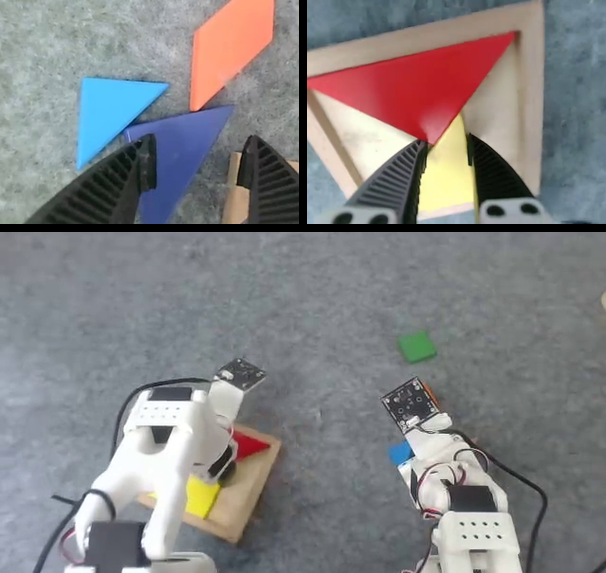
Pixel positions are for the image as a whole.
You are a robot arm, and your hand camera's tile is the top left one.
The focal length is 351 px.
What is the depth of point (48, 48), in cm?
13.9
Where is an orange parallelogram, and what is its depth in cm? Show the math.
Location: (233, 38)
Edges: (212, 16), (252, 59)
Size in the image = √((252 - 212)² + (59 - 16)²) = 59 px
True size ≈ 2.6 cm
Depth = focal length · true size / size in the image = 351 · 2.6 / 59 = 15.5 cm
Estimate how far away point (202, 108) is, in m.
0.15
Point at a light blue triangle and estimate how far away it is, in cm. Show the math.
Location: (105, 113)
Edges: (81, 82), (124, 128)
Size in the image = √((124 - 81)² + (128 - 82)²) = 63 px
True size ≈ 2.4 cm
Depth = focal length · true size / size in the image = 351 · 2.4 / 63 = 13.4 cm
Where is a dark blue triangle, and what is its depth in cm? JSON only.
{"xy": [175, 151], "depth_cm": 14.3}
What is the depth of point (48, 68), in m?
0.14
